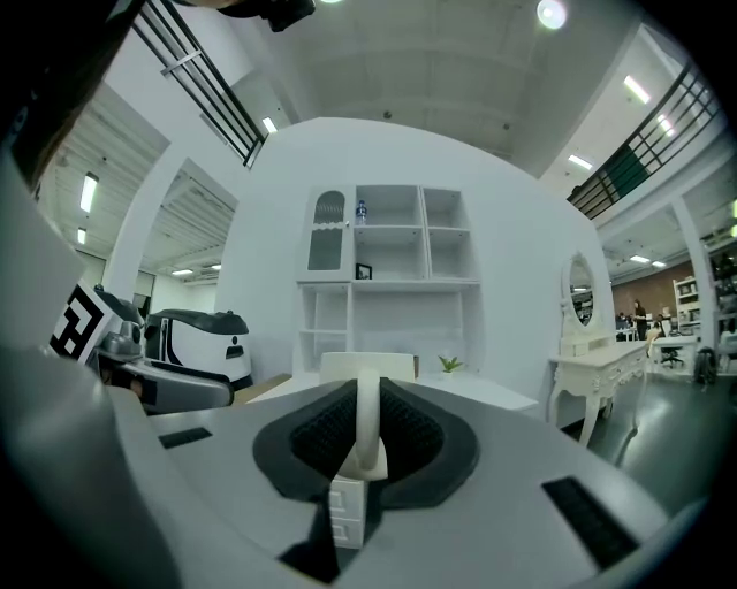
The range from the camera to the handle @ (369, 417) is 10.1 cm.
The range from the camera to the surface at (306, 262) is 90.7 cm.
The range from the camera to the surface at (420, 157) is 134.6 cm.
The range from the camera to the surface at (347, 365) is 12.4 cm.
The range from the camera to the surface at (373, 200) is 111.9 cm.
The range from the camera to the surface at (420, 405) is 7.1 cm.
